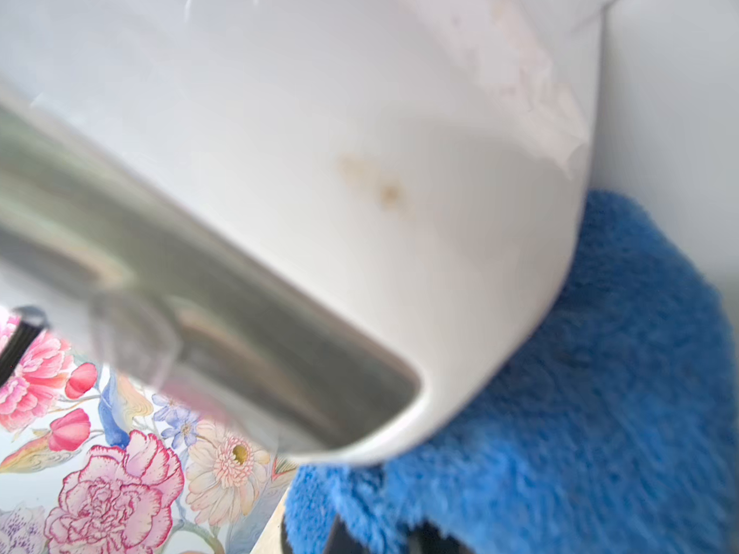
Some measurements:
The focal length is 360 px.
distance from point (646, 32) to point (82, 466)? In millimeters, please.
611 mm
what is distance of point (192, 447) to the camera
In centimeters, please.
49.0 cm
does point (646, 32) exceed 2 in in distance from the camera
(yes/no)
Yes
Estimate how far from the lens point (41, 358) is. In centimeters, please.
45.6 cm
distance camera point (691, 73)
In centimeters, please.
7.5 cm
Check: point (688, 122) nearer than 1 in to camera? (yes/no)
No
